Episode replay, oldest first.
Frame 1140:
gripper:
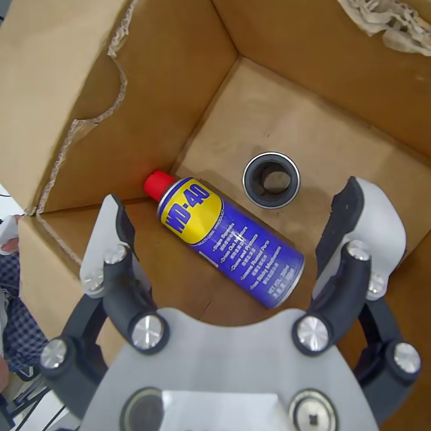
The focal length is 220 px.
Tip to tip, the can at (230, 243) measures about 0.157 m.
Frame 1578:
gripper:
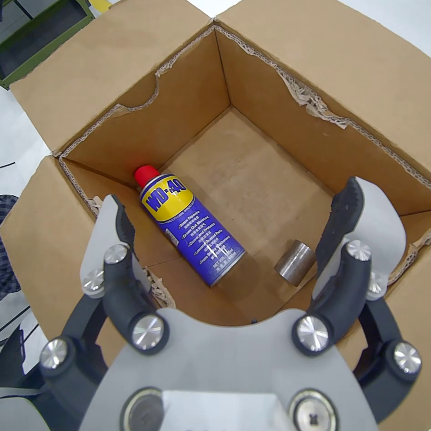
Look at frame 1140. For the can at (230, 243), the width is 0.061 m.
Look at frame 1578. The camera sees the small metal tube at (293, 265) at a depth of 0.279 m.
